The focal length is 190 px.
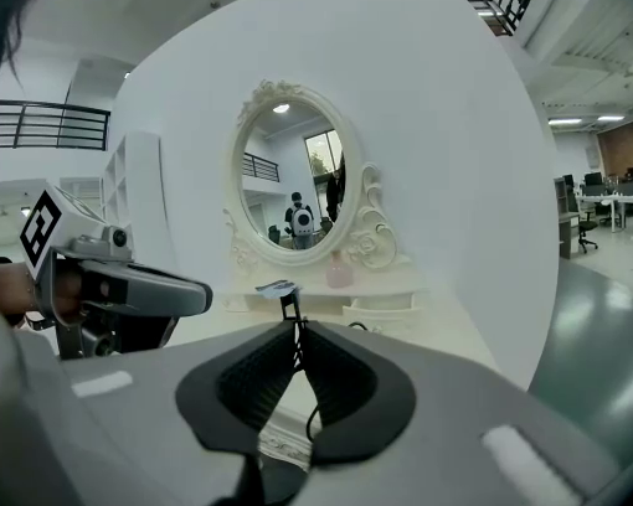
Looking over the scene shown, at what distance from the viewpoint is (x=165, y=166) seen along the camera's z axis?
0.950 metres

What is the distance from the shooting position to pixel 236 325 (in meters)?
0.585

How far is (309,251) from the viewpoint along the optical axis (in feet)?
2.083

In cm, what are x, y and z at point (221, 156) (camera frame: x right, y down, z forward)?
(-42.8, -42.9, 71.2)

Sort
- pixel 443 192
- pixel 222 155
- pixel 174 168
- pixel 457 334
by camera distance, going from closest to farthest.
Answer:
1. pixel 457 334
2. pixel 443 192
3. pixel 222 155
4. pixel 174 168

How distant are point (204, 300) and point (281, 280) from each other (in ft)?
1.800

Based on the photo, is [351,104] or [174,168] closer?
[351,104]

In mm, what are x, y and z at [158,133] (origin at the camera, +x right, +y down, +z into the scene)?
(-1164, -855, 928)

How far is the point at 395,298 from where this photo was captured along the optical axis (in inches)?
17.56

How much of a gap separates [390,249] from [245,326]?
512 mm

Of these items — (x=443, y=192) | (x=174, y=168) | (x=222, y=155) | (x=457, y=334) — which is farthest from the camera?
(x=174, y=168)

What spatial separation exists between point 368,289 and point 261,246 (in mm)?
425

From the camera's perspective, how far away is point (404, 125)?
45.0 cm

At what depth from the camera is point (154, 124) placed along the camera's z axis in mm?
932

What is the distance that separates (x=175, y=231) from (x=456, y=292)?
1.450m

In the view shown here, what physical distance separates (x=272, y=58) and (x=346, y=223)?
0.734 m

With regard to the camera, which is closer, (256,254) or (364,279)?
(364,279)

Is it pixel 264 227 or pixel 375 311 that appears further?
pixel 264 227

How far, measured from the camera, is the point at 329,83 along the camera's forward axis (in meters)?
0.472

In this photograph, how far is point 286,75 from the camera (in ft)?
1.662

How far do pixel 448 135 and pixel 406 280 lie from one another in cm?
43.3

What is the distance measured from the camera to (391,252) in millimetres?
541

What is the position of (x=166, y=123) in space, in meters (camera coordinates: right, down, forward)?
(-1.027, -0.870, 0.868)
